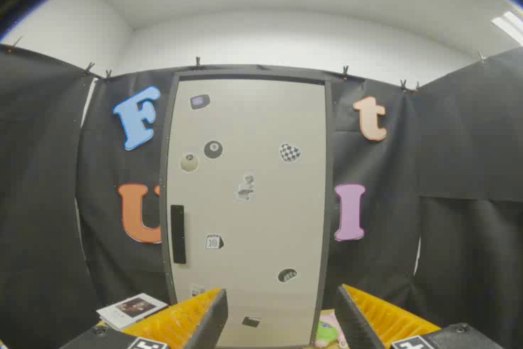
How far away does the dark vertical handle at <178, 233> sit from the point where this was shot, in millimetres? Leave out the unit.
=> 490
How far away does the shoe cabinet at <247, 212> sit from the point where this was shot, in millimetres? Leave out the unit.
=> 511
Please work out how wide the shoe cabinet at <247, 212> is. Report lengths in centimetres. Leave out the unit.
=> 35.9
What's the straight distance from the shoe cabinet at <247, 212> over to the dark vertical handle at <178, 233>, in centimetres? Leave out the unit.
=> 16.6
